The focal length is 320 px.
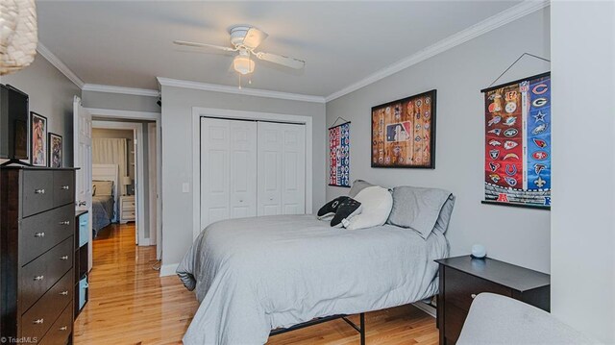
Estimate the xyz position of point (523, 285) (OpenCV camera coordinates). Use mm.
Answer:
(1201, 631, 1775)

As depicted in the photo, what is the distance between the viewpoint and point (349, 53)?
298cm

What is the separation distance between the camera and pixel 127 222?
7660 millimetres

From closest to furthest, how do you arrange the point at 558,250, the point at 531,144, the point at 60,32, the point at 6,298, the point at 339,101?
the point at 558,250 → the point at 6,298 → the point at 531,144 → the point at 60,32 → the point at 339,101

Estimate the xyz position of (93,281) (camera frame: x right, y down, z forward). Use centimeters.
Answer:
(-249, 126, 371)

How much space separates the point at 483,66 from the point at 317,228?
1.82 m

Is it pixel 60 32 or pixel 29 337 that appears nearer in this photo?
pixel 29 337

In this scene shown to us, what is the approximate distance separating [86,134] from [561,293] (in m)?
4.61

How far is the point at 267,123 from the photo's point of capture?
453 cm

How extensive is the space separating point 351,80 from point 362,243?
7.31 feet

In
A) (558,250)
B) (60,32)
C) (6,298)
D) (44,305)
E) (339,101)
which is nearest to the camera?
(558,250)

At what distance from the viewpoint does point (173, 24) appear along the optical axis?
2.38 meters

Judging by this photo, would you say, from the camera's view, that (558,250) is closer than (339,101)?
Yes

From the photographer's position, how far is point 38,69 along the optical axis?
281 centimetres

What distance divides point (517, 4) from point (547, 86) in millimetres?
588

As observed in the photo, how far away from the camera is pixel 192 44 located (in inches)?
84.7

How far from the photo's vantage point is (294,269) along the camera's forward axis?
2080mm

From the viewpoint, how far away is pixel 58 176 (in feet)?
6.47

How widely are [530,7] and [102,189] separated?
28.4 feet

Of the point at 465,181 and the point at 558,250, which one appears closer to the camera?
the point at 558,250

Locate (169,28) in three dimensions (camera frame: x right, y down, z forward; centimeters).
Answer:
(-106, -110, 245)

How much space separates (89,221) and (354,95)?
352 cm

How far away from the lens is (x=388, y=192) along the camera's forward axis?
118 inches
